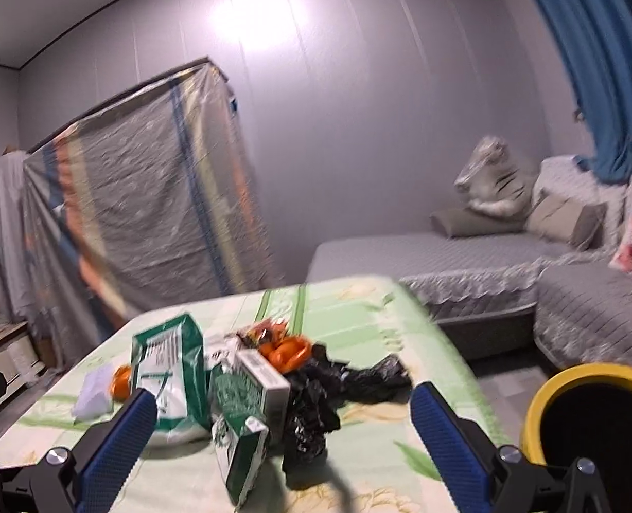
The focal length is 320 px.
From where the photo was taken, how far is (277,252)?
2.097 m

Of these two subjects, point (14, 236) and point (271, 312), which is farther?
point (14, 236)

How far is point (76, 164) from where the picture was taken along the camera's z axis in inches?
56.67

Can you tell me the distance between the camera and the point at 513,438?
0.750 meters

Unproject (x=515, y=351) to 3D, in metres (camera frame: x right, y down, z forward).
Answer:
(0.946, 0.401, 1.212)

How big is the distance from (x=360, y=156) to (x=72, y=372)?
1900 mm

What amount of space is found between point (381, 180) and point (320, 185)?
395mm

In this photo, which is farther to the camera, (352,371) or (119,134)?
(119,134)

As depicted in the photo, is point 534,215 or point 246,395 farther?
point 534,215

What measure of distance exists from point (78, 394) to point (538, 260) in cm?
155.7

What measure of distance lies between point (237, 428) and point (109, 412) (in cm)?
27.9

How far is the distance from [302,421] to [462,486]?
0.617ft

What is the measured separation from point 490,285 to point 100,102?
2.809m

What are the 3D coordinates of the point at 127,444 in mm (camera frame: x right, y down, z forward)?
(-58, 57, 73)

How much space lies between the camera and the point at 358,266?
1.397m

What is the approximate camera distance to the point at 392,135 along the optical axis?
193.1 centimetres

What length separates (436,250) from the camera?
1504 mm

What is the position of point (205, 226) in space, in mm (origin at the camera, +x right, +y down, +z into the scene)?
(-551, -158, 1520)

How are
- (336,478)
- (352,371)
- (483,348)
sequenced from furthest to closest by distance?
(483,348) → (352,371) → (336,478)

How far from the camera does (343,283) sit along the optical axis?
731mm

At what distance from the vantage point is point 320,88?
6.155ft

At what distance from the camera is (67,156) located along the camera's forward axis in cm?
142.6

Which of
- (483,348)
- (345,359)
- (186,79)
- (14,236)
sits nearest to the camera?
(345,359)
